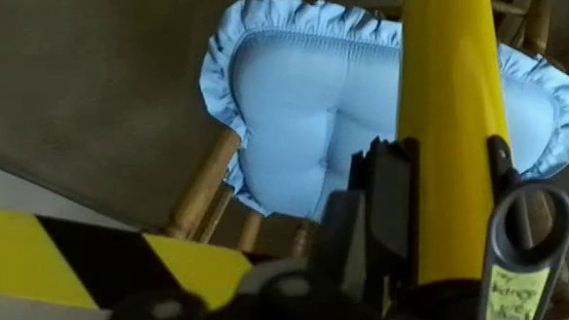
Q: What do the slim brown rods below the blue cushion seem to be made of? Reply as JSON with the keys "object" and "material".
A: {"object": "slim brown rods", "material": "wood"}
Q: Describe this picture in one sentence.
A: A close view past a yellow pole with black fittings shows a blue cushion with a ruffled edge on what looks like a wooden chair, with a yellow and black striped strip at the lower left.
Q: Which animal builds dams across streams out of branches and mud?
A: Beavers build dams out of branches and mud.
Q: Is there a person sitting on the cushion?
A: No, nobody is sitting there.
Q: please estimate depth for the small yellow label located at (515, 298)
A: 21.2 centimetres
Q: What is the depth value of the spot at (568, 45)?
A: 132.6 centimetres
